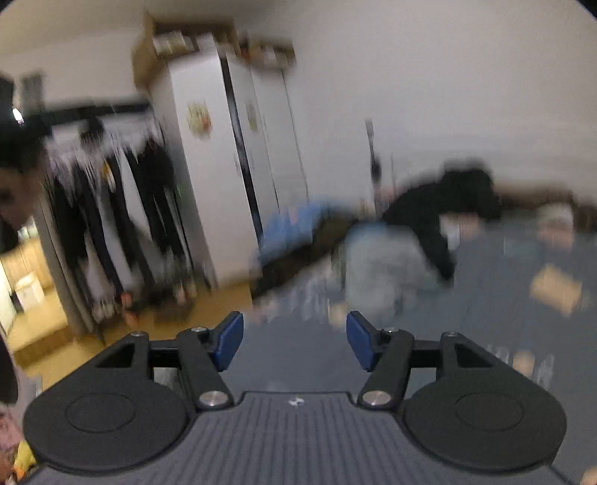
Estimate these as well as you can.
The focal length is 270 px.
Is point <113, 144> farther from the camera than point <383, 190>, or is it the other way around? When point <113, 144> and point <383, 190> are compared by camera distance, the farther is point <383, 190>.
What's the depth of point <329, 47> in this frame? Looking through the camera, point <329, 47> is about 1.81 m away.
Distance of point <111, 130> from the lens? The camera sees point <111, 130> at a depth of 1.58 m.
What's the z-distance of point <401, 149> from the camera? Point <401, 149> appears at a camera distance of 1.81 m.
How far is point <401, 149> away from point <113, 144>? The 3D distance between point <401, 149> and point <113, 144> comes to 2.03 m.
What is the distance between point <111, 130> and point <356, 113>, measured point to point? From point <111, 130> to point <356, 113> it is 1.86 m.
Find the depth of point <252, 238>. The picture puts point <252, 238> at a depth of 2.05 m.
